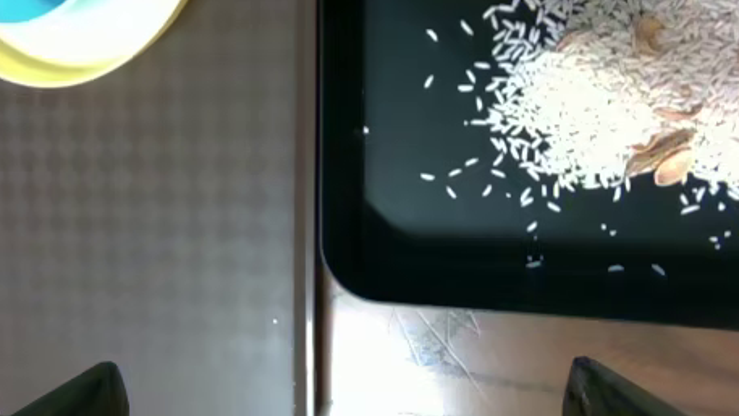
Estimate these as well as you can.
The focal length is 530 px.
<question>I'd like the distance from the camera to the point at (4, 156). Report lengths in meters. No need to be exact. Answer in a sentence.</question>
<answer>Looking through the camera, the point at (4, 156) is about 0.29 meters away.</answer>
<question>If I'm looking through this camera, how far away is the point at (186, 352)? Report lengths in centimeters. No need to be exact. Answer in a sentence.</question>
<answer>The camera is separated from the point at (186, 352) by 29 centimeters.</answer>
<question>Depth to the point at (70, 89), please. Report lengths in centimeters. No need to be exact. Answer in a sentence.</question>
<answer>The point at (70, 89) appears at a camera distance of 28 centimeters.</answer>
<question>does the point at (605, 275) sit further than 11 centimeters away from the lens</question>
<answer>yes</answer>
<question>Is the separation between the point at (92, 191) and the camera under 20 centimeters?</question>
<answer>no</answer>
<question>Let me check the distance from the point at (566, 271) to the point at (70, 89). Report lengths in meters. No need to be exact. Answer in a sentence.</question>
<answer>The vector from the point at (566, 271) to the point at (70, 89) has a length of 0.27 meters.</answer>
